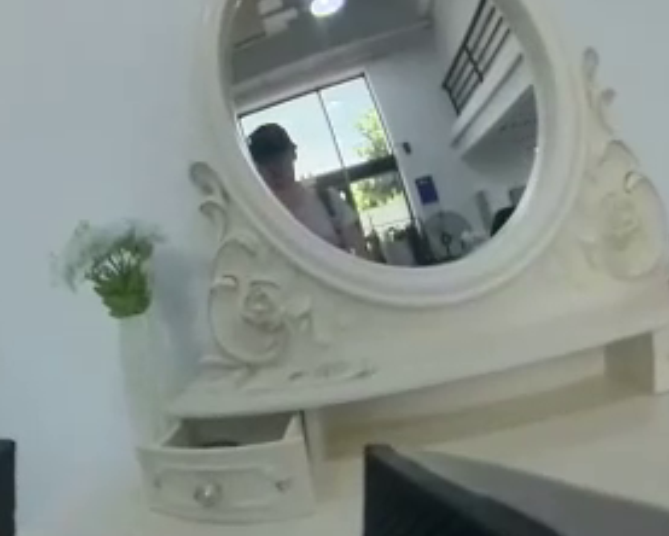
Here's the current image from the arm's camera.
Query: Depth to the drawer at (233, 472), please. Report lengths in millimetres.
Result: 294
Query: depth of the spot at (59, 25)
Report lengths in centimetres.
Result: 55.1
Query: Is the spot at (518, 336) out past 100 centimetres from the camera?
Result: no
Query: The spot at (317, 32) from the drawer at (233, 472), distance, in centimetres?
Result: 60.5
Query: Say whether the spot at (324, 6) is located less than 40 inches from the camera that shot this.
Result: yes
